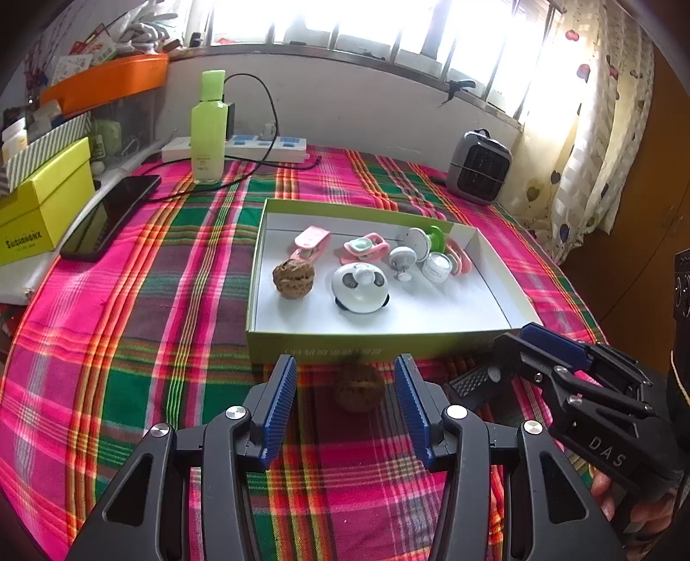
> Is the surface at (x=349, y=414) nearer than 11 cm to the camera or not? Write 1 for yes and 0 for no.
0
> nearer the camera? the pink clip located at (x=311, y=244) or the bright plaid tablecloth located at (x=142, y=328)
The bright plaid tablecloth.
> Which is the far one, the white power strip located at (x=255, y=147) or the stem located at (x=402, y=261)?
The white power strip.
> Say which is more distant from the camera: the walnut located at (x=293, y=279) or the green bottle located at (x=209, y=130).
The green bottle.
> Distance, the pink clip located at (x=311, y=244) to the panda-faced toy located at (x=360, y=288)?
5.3 cm.
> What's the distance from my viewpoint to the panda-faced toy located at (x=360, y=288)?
19.8 cm.
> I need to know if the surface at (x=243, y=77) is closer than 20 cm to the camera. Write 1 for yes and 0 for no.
0
